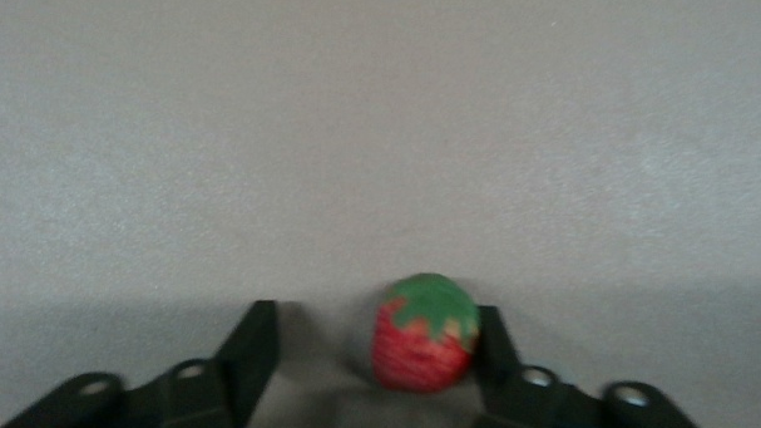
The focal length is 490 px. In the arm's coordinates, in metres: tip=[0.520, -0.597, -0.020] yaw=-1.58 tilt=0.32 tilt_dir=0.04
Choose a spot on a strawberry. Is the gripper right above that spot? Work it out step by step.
Strawberry: at (428, 319)
Where the gripper would land: (374, 342)
Gap right in the image ≈ 0.018 m
Gap up in the image ≈ 0.010 m
Image right, in the arm's axes = (cos(yaw), sin(yaw)) = (cos(-1.58), sin(-1.58)) = (-0.009, -1.000)
Image up, in the arm's axes = (-sin(yaw), cos(yaw)) = (1.000, -0.009)
Move = gap right · image right + gap up · image up = 0.018 · (-0.009, -1.000) + 0.010 · (1.000, -0.009) = (0.010, -0.018) m
New position = tip + move = (0.520, -0.597) + (0.010, -0.018) = (0.530, -0.615) m
Distance to move = √(0.010² + (-0.018)²) = 0.021 m
Lined up (within 0.02 m)? 0.021 ≥ 0.02, so no
